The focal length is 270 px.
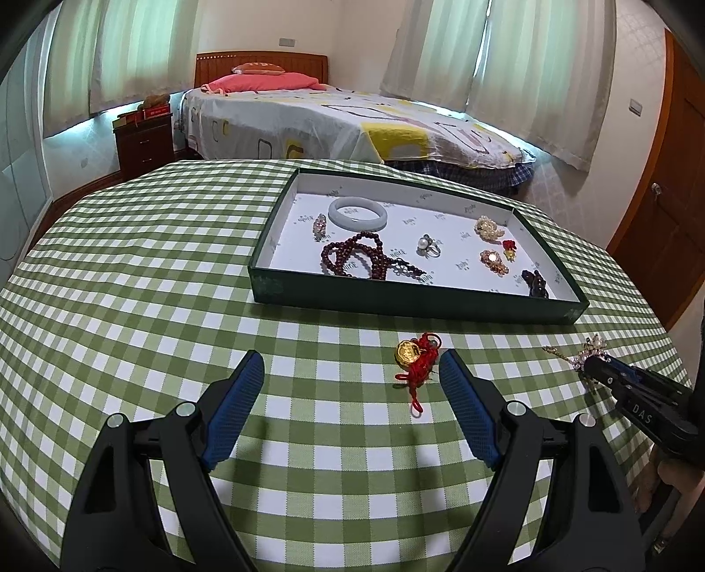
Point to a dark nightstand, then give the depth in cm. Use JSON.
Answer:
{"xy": [143, 140], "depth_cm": 128.2}

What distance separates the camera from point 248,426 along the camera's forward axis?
131 millimetres

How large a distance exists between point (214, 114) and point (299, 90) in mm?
879

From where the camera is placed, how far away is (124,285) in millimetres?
185

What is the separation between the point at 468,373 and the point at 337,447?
85mm

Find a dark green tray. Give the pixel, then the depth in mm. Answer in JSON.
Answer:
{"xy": [397, 303], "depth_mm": 198}

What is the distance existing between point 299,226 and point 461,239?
0.20 meters

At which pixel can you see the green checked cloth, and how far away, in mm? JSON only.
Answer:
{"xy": [154, 272], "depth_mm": 204}

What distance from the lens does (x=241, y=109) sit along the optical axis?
825mm

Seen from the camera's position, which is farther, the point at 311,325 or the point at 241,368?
the point at 311,325

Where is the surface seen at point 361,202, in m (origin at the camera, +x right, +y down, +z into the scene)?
(0.010, -0.104, 0.334)

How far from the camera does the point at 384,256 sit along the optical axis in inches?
10.05

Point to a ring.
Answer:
(428,248)

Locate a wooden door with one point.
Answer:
(670, 184)

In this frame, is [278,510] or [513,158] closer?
[278,510]

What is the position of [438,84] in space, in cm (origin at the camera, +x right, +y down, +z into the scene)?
(60.2, -140.6, 145.6)

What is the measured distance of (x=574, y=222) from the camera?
1266 millimetres

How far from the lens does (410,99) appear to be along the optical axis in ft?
5.60

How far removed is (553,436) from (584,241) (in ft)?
2.04

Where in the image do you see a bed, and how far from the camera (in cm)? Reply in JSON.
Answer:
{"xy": [335, 118], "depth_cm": 53.0}

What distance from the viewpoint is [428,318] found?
0.21 m

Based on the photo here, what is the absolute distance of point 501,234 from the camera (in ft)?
1.06

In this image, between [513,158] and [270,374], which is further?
[513,158]
